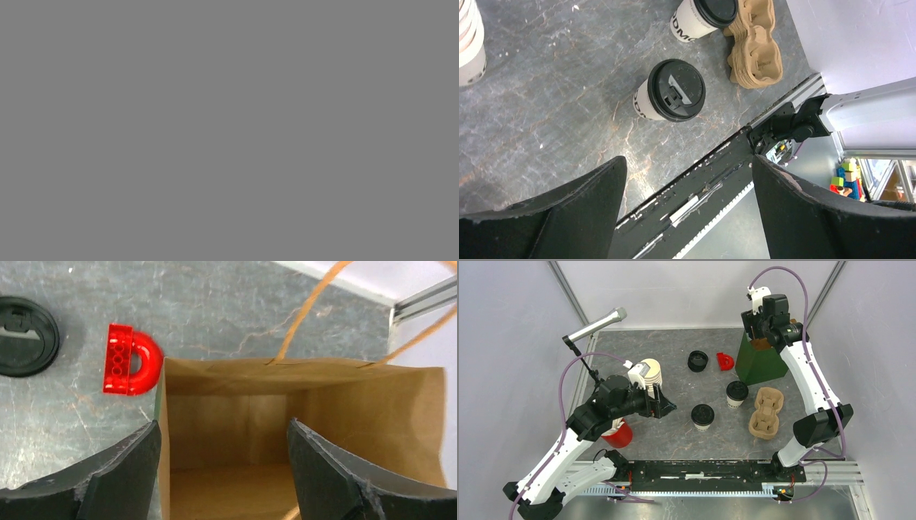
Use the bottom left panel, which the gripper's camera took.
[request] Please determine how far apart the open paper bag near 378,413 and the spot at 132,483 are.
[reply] The distance is about 25.1 centimetres.
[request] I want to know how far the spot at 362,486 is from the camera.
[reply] I'd estimate 7.1 centimetres.
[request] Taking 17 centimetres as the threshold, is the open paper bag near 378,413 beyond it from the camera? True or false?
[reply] true
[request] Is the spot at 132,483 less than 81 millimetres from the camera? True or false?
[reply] false
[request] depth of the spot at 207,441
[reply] About 44.3 centimetres.
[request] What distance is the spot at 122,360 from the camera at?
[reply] Somewhere near 41.1 centimetres.
